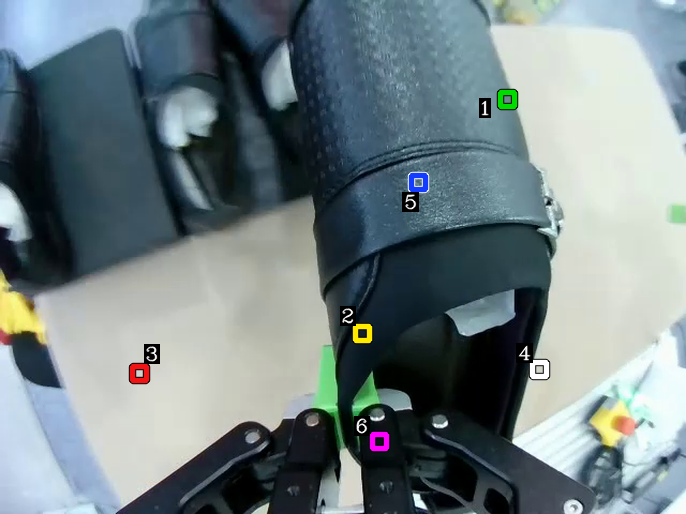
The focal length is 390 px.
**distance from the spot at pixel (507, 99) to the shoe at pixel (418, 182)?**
Approx. 4.8 centimetres

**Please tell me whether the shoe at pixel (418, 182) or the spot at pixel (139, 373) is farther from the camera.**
The spot at pixel (139, 373)

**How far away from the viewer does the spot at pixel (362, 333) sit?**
Approx. 10.3 centimetres

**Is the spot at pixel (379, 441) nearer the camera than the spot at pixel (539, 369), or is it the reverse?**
The spot at pixel (379, 441)

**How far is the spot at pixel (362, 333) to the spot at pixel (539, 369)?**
Approx. 50.3 centimetres

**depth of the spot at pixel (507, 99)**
Approx. 11.1 centimetres

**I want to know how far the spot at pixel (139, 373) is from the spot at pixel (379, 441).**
Approx. 43.0 centimetres

